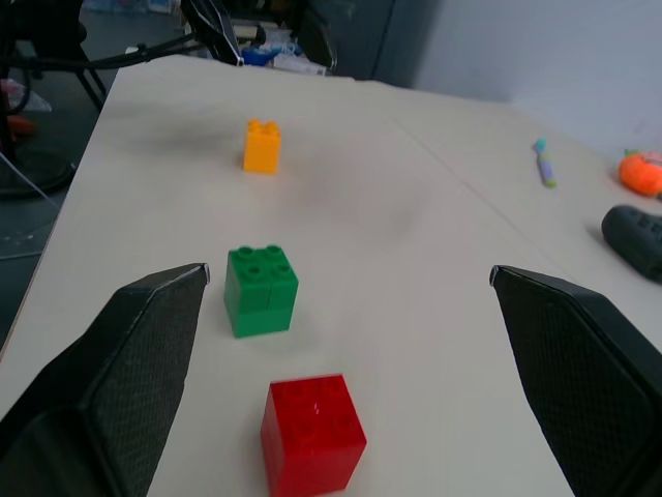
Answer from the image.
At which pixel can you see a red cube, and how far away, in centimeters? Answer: x=312, y=435, 14.9 centimeters
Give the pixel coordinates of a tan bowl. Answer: Can't see any tan bowl
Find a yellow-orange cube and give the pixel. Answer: x=261, y=147
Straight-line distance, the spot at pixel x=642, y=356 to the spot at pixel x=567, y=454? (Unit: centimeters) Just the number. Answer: 2.3
